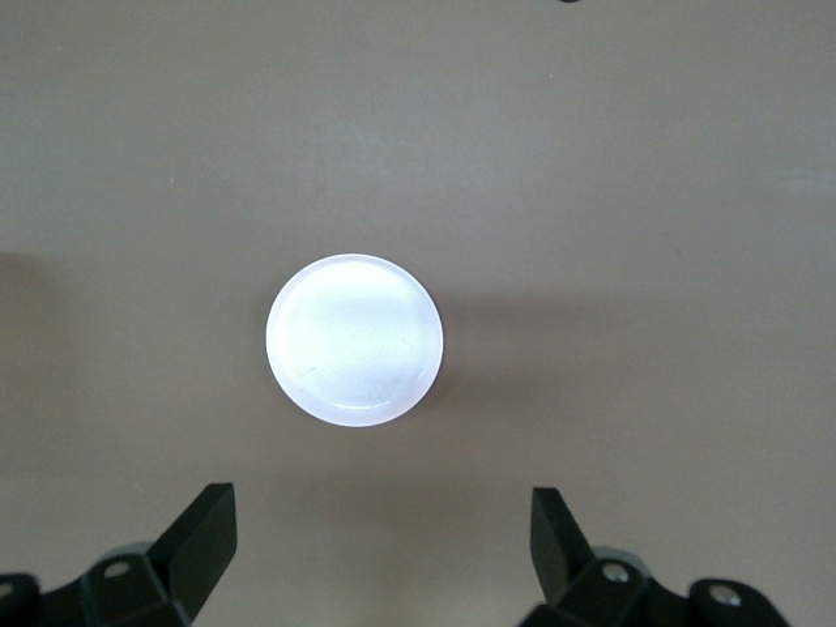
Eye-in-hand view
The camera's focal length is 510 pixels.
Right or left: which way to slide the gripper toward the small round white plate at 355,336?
left

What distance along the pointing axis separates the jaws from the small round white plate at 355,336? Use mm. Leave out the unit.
384

